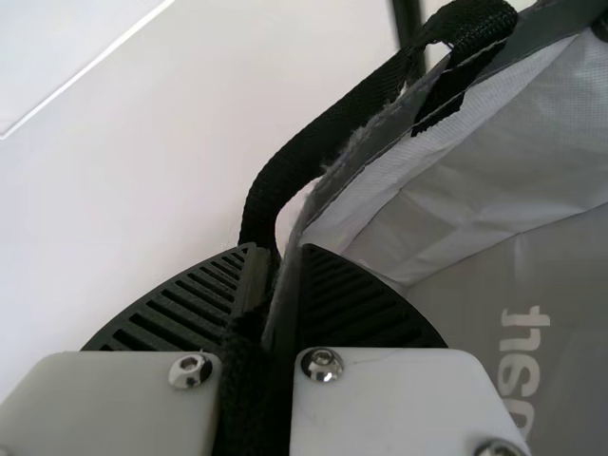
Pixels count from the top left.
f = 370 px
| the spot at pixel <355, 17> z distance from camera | 14.8 inches |
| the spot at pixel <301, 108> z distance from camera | 16.3 inches |
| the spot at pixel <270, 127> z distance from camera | 16.0 inches |
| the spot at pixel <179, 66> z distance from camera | 12.7 inches |
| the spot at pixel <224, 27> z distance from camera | 12.5 inches |
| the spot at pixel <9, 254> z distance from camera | 13.4 inches |
